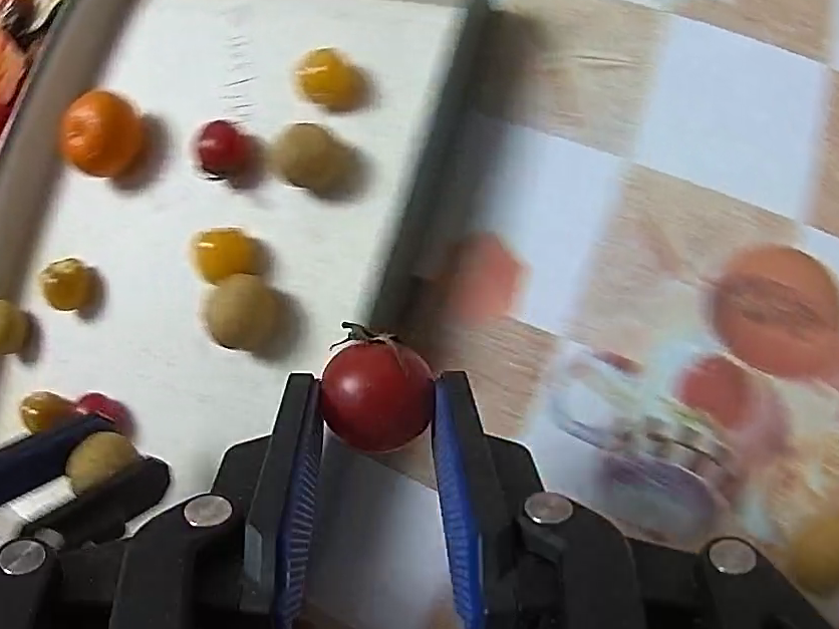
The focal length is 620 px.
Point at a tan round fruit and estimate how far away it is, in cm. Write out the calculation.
Pixel: (240, 307)
Edges: (203, 312), (278, 312)
Span in pixels = 278 - 203 = 75 px
Real span: about 2.6 cm
Distance from the camera = focal length * real span / span in pixels = 620 * 2.6 / 75 = 21.5 cm
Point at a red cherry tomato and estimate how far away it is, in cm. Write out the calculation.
Pixel: (374, 379)
Edges: (352, 446), (401, 345)
Span in pixels = sqrt((401 - 352)^2 + (446 - 345)^2) = 112 px
Real span: about 2.2 cm
Distance from the camera = focal length * real span / span in pixels = 620 * 2.2 / 112 = 12.2 cm
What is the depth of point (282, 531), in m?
0.08
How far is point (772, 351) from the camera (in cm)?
16.5
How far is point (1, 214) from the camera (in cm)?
27.0
